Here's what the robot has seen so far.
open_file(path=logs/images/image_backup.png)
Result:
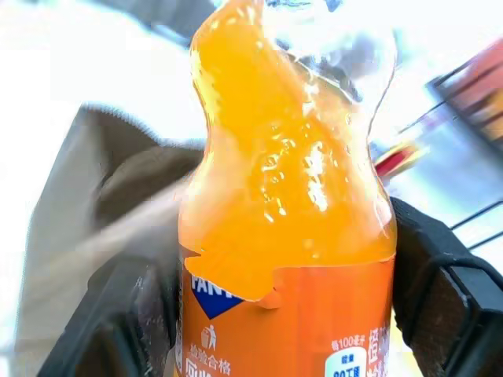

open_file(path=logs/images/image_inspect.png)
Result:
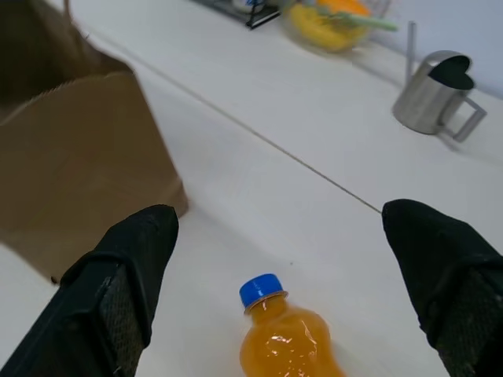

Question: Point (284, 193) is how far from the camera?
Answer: approx. 0.329 m

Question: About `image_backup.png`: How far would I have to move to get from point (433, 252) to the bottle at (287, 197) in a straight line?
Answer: approx. 0.033 m

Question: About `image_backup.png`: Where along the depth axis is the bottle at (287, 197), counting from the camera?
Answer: approx. 0.070 m

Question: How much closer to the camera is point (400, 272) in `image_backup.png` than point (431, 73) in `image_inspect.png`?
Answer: 0.327 m

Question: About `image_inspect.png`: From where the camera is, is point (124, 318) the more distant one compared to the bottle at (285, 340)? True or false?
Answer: false

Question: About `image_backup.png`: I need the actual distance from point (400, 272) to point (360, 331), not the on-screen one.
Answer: approx. 0.019 m

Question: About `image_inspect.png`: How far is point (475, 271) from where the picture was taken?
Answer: approx. 0.062 m

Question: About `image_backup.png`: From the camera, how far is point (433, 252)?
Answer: approx. 0.065 m

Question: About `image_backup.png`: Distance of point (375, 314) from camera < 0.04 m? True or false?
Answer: false

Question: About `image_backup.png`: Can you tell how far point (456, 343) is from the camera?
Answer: approx. 0.061 m

